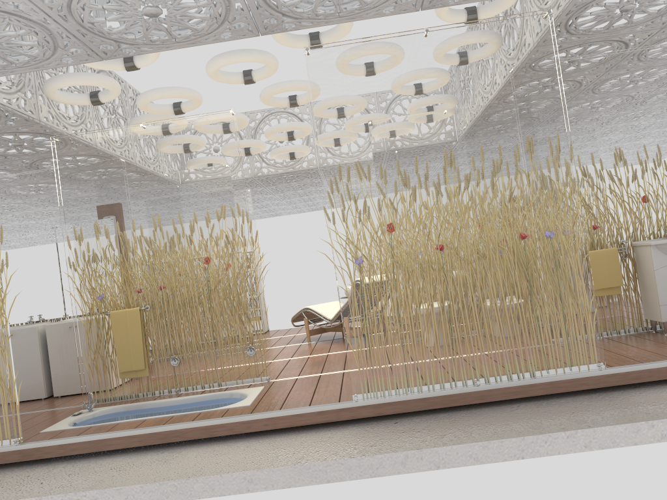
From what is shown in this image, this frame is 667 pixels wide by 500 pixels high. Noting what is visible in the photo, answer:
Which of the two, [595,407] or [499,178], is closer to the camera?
[595,407]

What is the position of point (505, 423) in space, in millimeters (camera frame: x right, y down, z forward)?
(1105, 1118, 3720)

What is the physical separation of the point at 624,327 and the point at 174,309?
4.17 metres

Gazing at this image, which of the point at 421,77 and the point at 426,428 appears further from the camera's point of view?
the point at 421,77

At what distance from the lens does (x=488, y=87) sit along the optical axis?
4.15 m

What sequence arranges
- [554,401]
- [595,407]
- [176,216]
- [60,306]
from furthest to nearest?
1. [60,306]
2. [176,216]
3. [554,401]
4. [595,407]

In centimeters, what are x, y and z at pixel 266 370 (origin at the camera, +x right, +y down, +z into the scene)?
(-63, 113, 543)

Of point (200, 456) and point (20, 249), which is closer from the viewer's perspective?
point (200, 456)

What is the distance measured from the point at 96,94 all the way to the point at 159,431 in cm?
357

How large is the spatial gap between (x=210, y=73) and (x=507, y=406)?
400 centimetres

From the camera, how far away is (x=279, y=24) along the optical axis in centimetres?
421

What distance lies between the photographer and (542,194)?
4.11m

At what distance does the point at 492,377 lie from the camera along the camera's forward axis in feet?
13.5

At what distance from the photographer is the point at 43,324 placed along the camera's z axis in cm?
637

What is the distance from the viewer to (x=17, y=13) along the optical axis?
3.54 m

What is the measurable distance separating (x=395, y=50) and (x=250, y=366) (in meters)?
3.09

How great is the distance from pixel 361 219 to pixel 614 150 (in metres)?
2.75

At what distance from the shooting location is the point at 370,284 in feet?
13.6

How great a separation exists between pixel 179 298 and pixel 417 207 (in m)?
2.58

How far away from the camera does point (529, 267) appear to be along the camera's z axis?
4.10 m

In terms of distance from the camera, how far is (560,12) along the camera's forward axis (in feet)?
15.7

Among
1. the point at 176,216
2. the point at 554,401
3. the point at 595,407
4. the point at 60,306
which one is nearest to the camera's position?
the point at 595,407

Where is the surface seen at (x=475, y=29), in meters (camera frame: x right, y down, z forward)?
(1.03, -1.59, 4.16)
